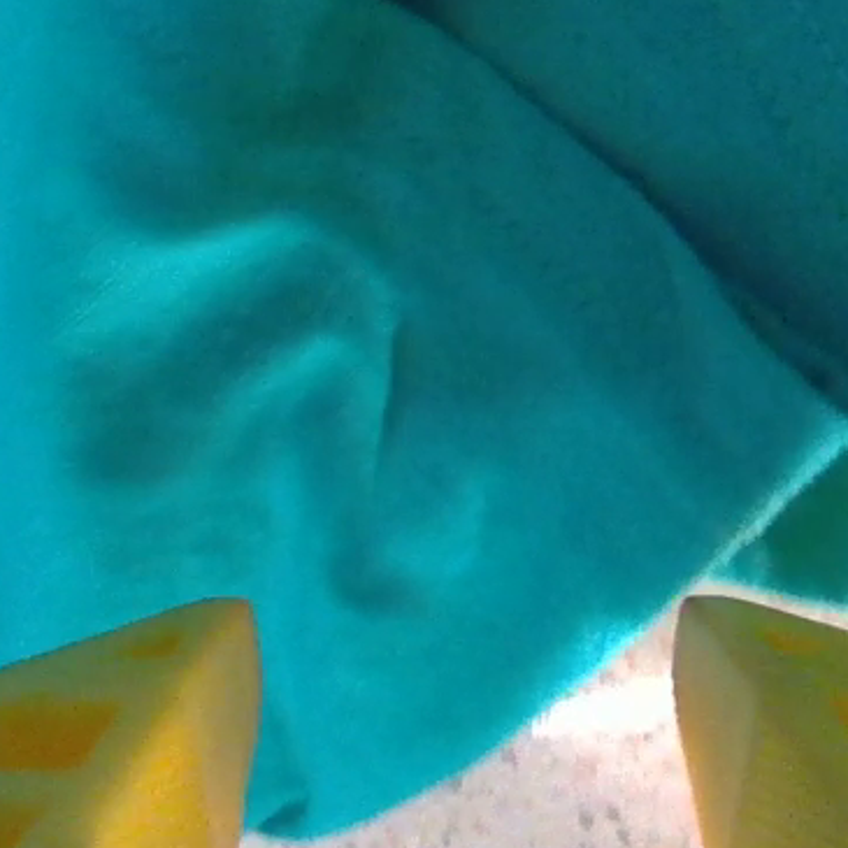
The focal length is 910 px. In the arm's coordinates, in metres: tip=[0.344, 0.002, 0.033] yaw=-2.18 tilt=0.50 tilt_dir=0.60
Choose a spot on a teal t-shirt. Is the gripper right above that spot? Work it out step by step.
Teal t-shirt: at (435, 198)
Spot straight below the gripper: (512, 584)
Offset right in the image ≈ -0.010 m
Offset up in the image ≈ 0.043 m
Image right, in the arm's axes = (cos(yaw), sin(yaw)) = (cos(-2.18), sin(-2.18)) = (-0.572, -0.820)
Image up, in the arm's axes = (-sin(yaw), cos(yaw)) = (0.820, -0.572)
Move = offset right × image right + offset up × image up = -0.010 × (-0.572, -0.820) + 0.043 × (0.820, -0.572) = (0.041, -0.016) m
Target = tip + move = (0.344, 0.002) + (0.041, -0.016) = (0.385, -0.014) m
Length of the move = √(0.041² + (-0.016)²) = 0.044 m
Lined up (within 0.02 m)? 0.044 ≥ 0.02, so no
